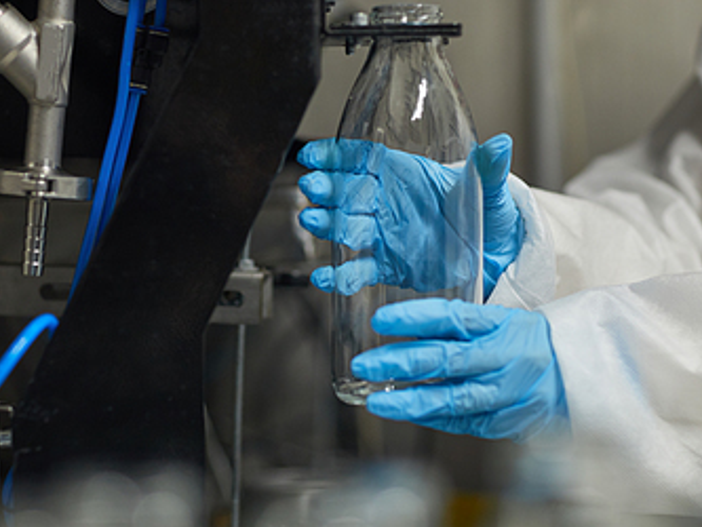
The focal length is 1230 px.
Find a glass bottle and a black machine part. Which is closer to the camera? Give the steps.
Glass bottle: at (416, 127), depth ≈ 86.2 cm
Black machine part: at (182, 203), depth ≈ 69.6 cm
Compare the depths: 69.6 < 86.2
Answer: black machine part
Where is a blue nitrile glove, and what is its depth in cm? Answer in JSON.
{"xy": [405, 213], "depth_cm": 91.8}
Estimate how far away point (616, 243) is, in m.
1.07
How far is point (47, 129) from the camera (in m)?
0.72
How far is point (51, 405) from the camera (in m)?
0.69
